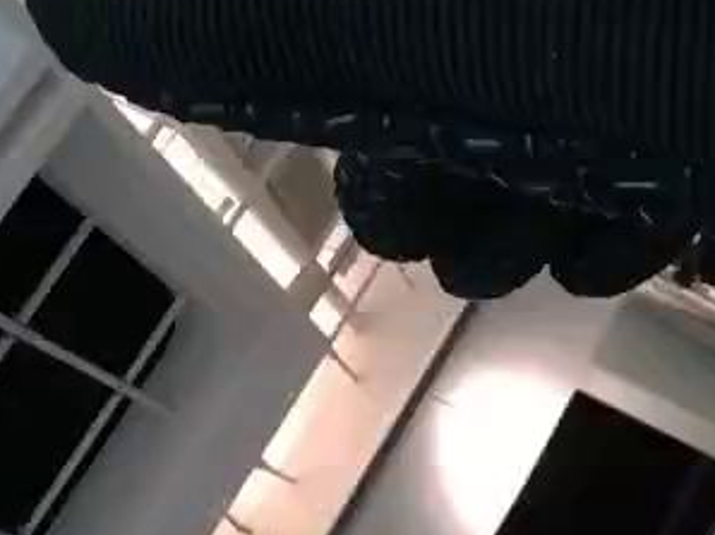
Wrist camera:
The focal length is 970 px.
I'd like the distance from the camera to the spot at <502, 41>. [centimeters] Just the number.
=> 7.4
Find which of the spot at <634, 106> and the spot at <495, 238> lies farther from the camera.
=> spot at <495, 238>
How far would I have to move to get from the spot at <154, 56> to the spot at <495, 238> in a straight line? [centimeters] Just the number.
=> 5.0
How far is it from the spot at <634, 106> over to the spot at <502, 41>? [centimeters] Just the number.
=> 1.1
